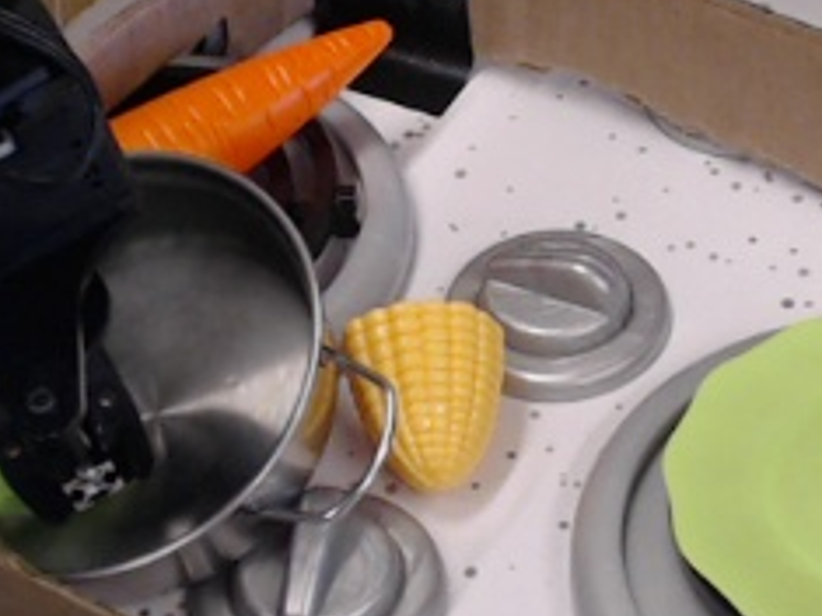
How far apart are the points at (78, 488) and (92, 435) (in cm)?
1.7
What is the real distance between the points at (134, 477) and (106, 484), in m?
0.044
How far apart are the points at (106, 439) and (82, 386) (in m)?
0.017
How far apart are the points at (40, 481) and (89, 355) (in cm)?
2.9
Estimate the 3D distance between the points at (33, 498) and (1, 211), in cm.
6.4
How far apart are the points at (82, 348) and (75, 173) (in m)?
0.037
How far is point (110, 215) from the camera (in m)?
0.400
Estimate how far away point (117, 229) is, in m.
0.402
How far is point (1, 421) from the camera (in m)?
0.399
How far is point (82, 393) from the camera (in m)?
0.400
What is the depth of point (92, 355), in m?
0.404
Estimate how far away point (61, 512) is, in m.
0.433
